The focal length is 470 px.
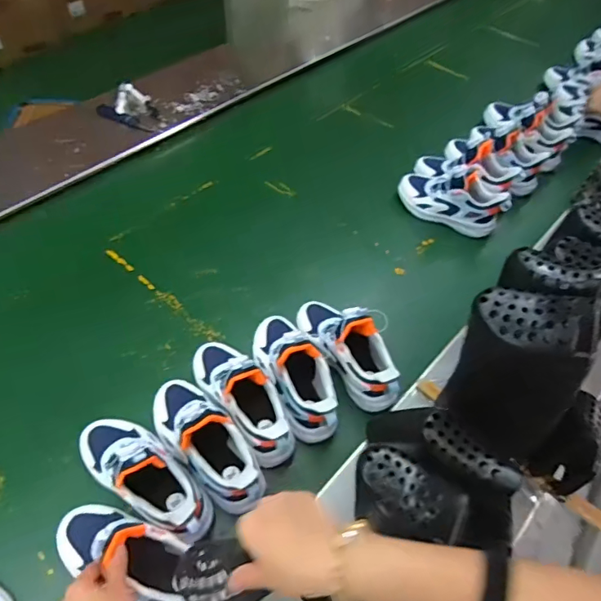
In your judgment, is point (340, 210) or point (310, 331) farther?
point (340, 210)

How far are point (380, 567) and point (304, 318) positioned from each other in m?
0.483

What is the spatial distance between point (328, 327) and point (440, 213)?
395 millimetres

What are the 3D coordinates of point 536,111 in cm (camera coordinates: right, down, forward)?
(53.6, -43.0, 106.3)

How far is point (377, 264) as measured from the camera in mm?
968

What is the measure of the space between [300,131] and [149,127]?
35.4 cm

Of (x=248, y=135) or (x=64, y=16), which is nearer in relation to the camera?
(x=248, y=135)

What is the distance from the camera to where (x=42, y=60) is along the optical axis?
2392mm

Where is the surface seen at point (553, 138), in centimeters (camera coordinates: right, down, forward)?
(59.2, -38.0, 109.5)

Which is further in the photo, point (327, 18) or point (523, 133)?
point (327, 18)

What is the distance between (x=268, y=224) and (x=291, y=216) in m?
0.064

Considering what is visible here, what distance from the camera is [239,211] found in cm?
116.7

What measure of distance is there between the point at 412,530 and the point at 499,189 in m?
0.738

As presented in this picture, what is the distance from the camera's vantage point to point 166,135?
110.1 centimetres

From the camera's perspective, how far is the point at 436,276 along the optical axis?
99.3 cm

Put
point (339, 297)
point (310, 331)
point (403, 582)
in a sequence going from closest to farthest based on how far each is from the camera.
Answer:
point (403, 582) → point (310, 331) → point (339, 297)

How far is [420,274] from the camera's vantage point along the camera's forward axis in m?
0.984

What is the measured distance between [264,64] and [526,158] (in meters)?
1.139

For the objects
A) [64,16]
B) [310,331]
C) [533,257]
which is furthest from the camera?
[64,16]

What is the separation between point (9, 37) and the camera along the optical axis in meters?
2.217

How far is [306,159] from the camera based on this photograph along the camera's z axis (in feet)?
3.686

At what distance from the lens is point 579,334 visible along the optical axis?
1.536 ft

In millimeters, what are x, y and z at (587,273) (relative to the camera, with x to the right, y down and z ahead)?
(309, -29, 503)
